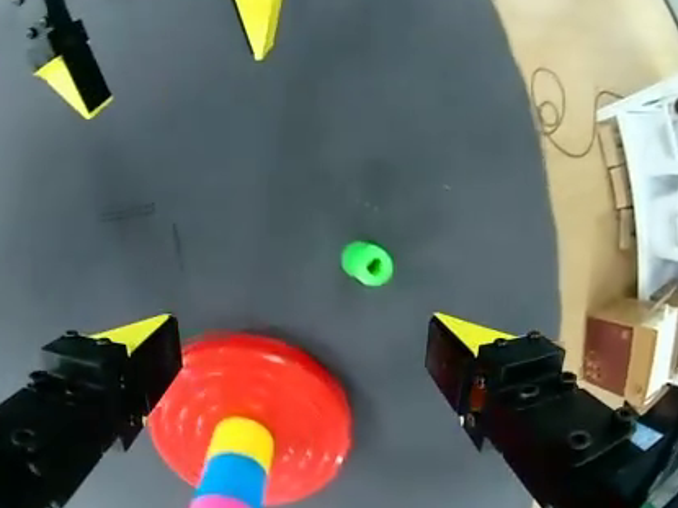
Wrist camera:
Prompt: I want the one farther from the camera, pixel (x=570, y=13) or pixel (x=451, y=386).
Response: Pixel (x=570, y=13).

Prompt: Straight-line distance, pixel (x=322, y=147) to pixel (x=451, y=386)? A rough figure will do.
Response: About 20cm.

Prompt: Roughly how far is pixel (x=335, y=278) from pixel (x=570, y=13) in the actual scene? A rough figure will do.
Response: About 174cm.

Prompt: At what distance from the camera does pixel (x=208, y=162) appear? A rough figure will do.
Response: About 24cm.

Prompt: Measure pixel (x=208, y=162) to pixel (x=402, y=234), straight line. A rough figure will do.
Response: About 16cm.

